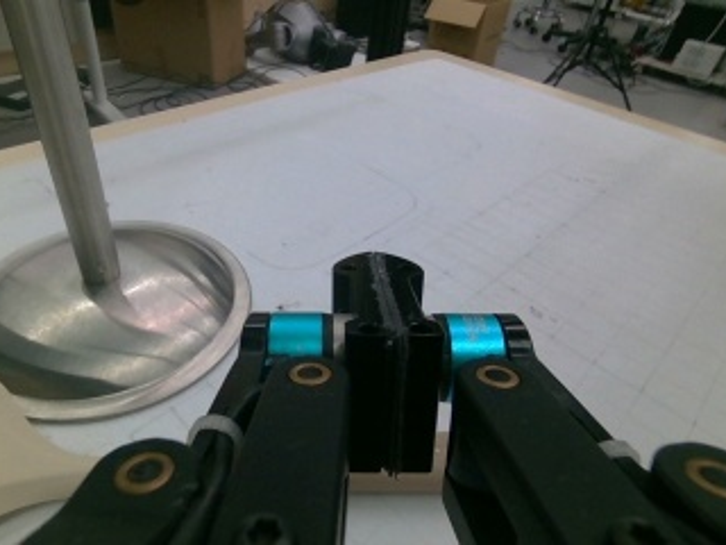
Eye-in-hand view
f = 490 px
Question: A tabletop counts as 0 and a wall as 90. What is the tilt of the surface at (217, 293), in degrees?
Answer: roughly 12 degrees

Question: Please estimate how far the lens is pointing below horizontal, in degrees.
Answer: roughly 38 degrees

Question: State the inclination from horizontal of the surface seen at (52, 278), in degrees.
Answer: roughly 11 degrees

